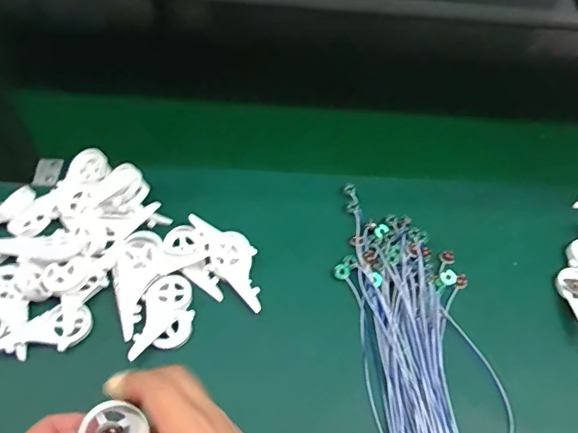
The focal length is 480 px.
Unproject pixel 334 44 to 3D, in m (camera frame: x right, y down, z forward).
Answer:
(0.132, -0.496, 1.386)

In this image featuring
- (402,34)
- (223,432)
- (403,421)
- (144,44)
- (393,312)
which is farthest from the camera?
(144,44)

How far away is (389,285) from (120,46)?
4.879 feet

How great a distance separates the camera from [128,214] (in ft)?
1.781

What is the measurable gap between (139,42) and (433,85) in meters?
0.990

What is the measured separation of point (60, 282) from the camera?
489 mm

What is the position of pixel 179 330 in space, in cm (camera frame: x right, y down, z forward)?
(-11.1, 11.6, 49.1)

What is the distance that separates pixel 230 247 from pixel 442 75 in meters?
1.084

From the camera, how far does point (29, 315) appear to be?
1.583 ft

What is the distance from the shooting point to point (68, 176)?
0.573 meters

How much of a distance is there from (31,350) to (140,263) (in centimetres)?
13.2

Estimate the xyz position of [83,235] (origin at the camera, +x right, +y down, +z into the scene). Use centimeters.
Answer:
(-22.6, 2.1, 52.9)

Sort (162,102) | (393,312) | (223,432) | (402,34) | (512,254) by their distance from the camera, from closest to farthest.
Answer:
(223,432) → (393,312) → (512,254) → (162,102) → (402,34)

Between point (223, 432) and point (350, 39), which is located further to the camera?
point (350, 39)

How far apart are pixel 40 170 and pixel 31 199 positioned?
0.057 meters

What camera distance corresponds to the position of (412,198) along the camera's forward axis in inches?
24.95

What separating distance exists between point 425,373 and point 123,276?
12.88 inches

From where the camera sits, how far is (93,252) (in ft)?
1.732

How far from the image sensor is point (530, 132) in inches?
29.52

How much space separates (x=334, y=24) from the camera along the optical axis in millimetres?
1353

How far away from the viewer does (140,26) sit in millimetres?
1612

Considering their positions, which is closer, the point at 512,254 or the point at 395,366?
the point at 395,366
